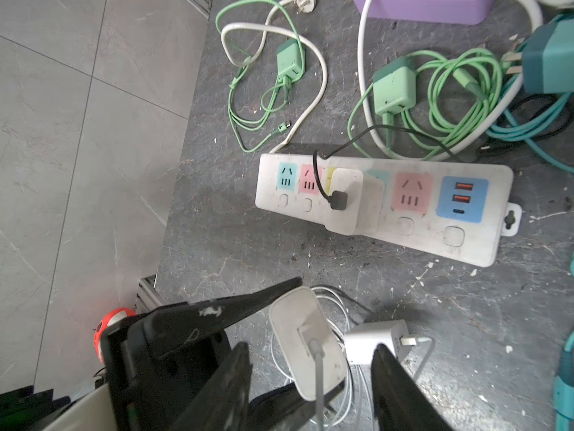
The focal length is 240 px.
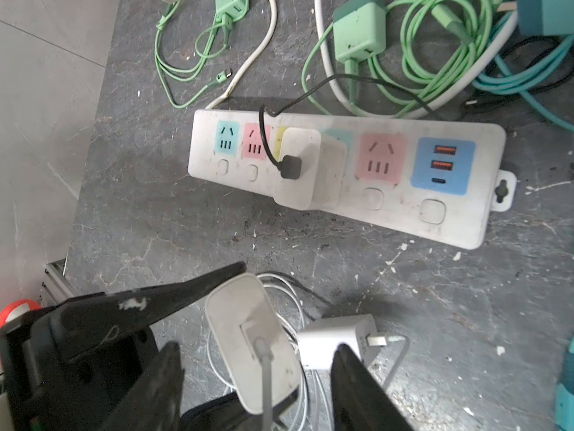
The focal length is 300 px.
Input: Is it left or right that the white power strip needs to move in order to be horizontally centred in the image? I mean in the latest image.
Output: Left.
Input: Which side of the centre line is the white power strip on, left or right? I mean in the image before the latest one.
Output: Right.
